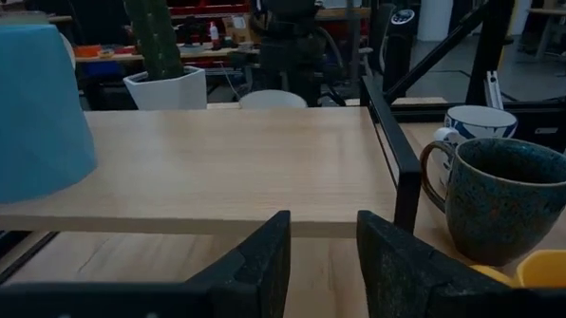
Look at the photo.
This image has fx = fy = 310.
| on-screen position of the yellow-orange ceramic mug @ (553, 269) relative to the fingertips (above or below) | below |
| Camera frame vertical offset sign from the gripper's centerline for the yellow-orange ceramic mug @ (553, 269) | down |
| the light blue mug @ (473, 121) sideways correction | right: 206 mm |
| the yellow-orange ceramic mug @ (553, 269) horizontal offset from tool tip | right: 161 mm |
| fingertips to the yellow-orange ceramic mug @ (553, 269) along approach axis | 77 mm |
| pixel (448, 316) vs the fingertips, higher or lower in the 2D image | lower |
